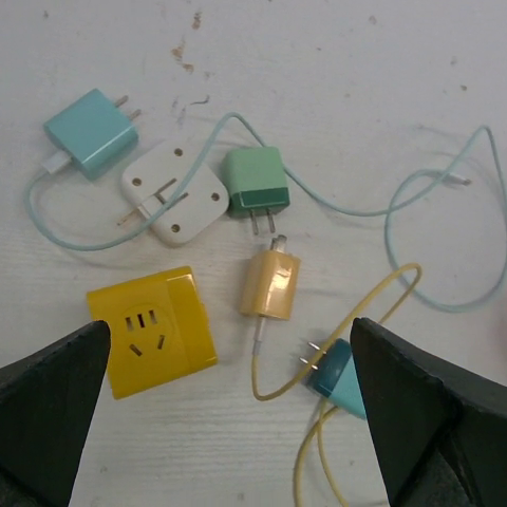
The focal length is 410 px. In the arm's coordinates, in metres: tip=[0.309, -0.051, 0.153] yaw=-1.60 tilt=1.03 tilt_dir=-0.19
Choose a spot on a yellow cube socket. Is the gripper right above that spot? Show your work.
Yellow cube socket: at (154, 314)
Going straight down, the gripper lands at: (197, 324)
Error right in the image ~ -0.023 m
Error up in the image ~ 0.005 m
Image right, in the arm's axes = (cos(yaw), sin(yaw)) = (cos(-1.60), sin(-1.60)) = (-0.029, -1.000)
Image up, in the arm's axes = (-sin(yaw), cos(yaw)) = (1.000, -0.029)
Move = error right * image right + error up * image up = -0.023 * (-0.029, -1.000) + 0.005 * (1.000, -0.029) = (0.006, 0.023) m
Goal = tip + move = (0.309, -0.051) + (0.006, 0.023) = (0.315, -0.028) m
Distance to move = sqrt(0.006**2 + 0.023**2) = 0.024 m
Lined up (within 0.02 m)? 0.024 >= 0.02, so no
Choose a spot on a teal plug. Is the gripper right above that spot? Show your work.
Teal plug: at (93, 134)
Going straight down, the gripper lands at: (197, 324)
Error right in the image ~ -0.063 m
Error up in the image ~ 0.117 m
Image right, in the arm's axes = (cos(yaw), sin(yaw)) = (cos(-1.60), sin(-1.60)) = (-0.029, -1.000)
Image up, in the arm's axes = (-sin(yaw), cos(yaw)) = (1.000, -0.029)
Move = error right * image right + error up * image up = -0.063 * (-0.029, -1.000) + 0.117 * (1.000, -0.029) = (0.119, 0.060) m
Goal = tip + move = (0.309, -0.051) + (0.119, 0.060) = (0.428, 0.009) m
Distance to move = sqrt(0.119**2 + 0.060**2) = 0.133 m
Lined up (within 0.02 m)? 0.133 >= 0.02, so no
